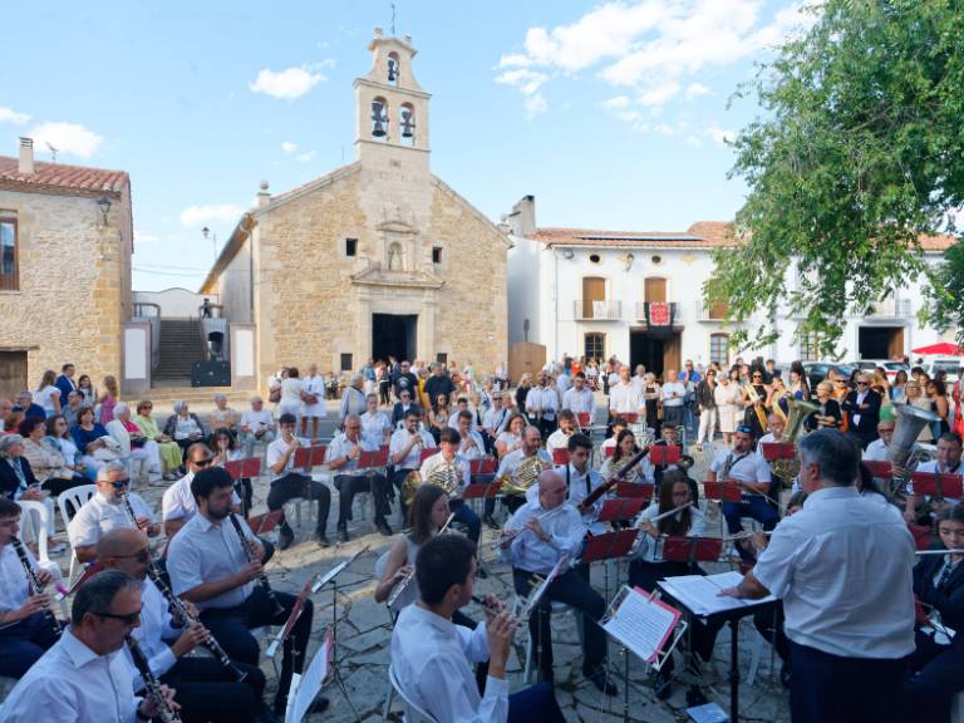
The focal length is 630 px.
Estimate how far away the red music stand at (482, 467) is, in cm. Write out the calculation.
Edge pixels: (469, 468), (498, 464)
Physical span ≈ 32.8 cm
Span in the image = sqrt((498 - 469)^2 + (468 - 464)^2) = 29 px
Distance from the camera = focal length * physical span / span in the image = 630 * 32.8 / 29 = 712.6 cm
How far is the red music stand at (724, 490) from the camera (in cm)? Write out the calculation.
Edge pixels: (703, 491), (741, 491)
Physical span ≈ 35.2 cm
Span in the image = 741 - 703 = 38 px
Distance from the camera = focal length * physical span / span in the image = 630 * 35.2 / 38 = 583.6 cm
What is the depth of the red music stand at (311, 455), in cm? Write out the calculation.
Edge pixels: (294, 457), (325, 457)
Physical span ≈ 34.6 cm
Span in the image = 325 - 294 = 31 px
Distance from the camera = focal length * physical span / span in the image = 630 * 34.6 / 31 = 703.2 cm
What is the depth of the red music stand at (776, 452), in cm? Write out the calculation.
Edge pixels: (762, 453), (795, 450)
Physical span ≈ 36.2 cm
Span in the image = sqrt((795 - 762)^2 + (453 - 450)^2) = 33 px
Distance from the camera = focal length * physical span / span in the image = 630 * 36.2 / 33 = 691.1 cm
